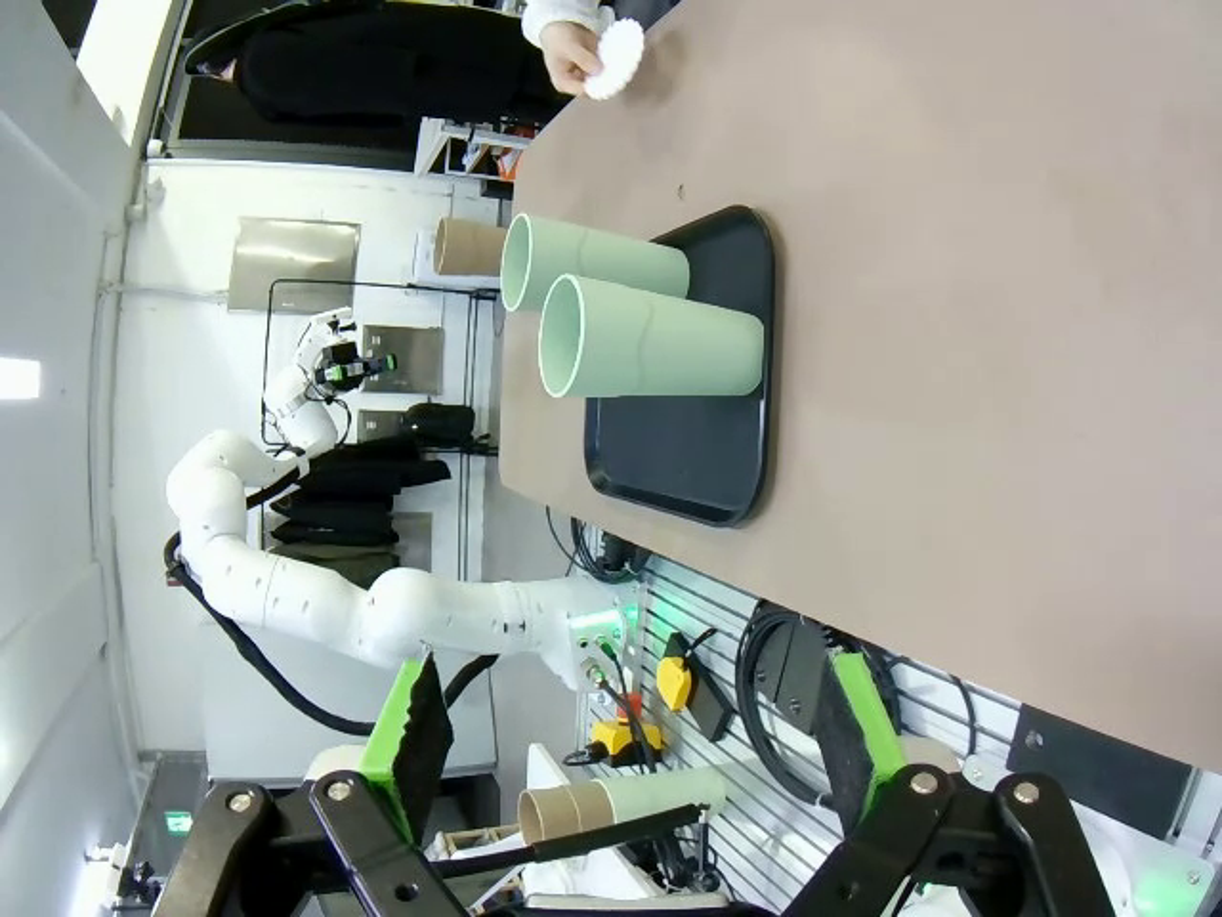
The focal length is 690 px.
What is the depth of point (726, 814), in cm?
80.3
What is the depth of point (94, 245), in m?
2.841
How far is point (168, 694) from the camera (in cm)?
372.9
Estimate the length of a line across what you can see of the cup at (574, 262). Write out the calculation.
True size ≈ 17.2 cm
Endpoints: (501, 262), (688, 262)
Size in the image = 688 − 501 = 187 px
